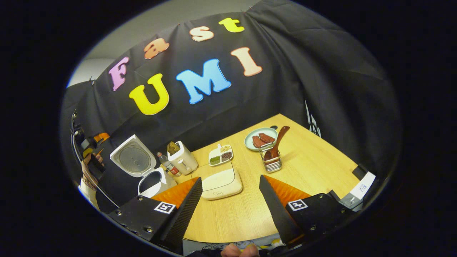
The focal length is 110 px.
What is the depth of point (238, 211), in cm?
32.6
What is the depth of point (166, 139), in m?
0.843
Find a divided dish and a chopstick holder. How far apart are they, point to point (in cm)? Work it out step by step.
Divided dish: at (221, 155), depth: about 68.8 cm
Chopstick holder: at (271, 161), depth: about 40.7 cm
Gap across the image: about 21.8 cm
Depth gap = 68.8 - 40.7 = 28.1 cm
Distance = sqrt(gap across the image^2 + depth gap^2) = sqrt(21.8^2 + 28.1^2) = 35.6 cm
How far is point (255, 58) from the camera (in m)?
0.745
